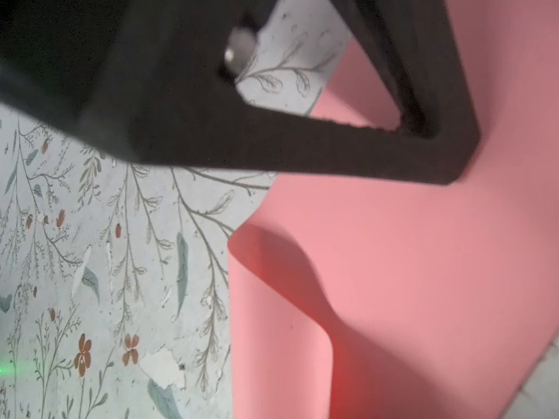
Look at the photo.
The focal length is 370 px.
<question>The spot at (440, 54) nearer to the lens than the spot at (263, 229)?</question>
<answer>Yes.</answer>
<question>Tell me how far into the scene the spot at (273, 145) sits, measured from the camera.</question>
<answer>The depth is 6.2 cm.</answer>
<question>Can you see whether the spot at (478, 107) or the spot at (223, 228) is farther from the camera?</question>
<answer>Probably the spot at (223, 228).</answer>
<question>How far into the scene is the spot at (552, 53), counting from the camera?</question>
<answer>Approximately 8.6 cm.</answer>
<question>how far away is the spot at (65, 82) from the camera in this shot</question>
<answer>It's roughly 4.8 cm from the lens.</answer>
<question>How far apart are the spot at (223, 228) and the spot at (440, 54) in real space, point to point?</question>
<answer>Around 10.4 cm, point to point.</answer>
